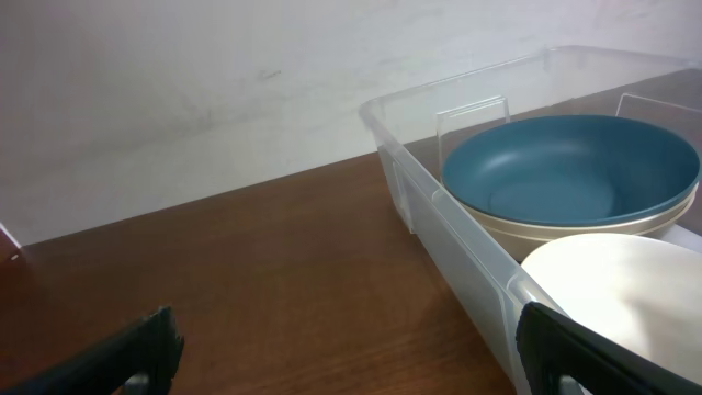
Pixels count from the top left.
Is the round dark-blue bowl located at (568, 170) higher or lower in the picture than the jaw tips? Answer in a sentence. In the picture, the round dark-blue bowl located at (568, 170) appears higher than the jaw tips.
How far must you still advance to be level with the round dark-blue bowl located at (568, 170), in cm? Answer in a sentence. Depth-wise, along the approach, the round dark-blue bowl located at (568, 170) lies in front of the fingers by 28.8 cm.
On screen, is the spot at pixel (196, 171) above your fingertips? Yes.
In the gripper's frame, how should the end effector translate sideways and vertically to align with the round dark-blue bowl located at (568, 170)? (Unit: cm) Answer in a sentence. The sideways and vertical offset from the gripper's axis to the round dark-blue bowl located at (568, 170) is 23.5 cm right and 7.0 cm down.
